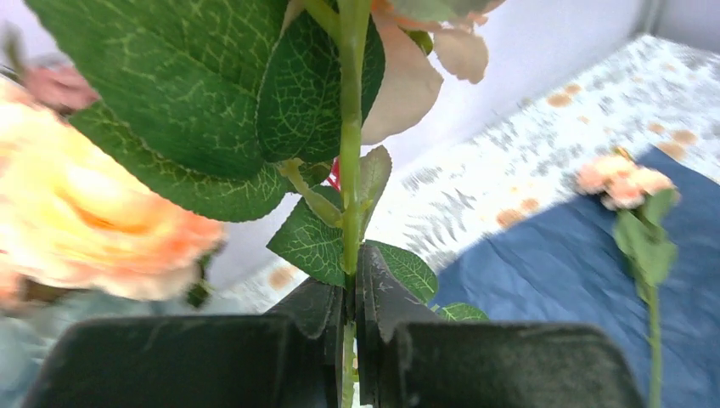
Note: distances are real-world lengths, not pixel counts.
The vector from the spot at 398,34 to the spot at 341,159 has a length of 34 mm.
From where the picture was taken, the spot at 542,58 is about 670 mm away.
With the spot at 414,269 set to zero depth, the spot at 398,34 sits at -55 mm.
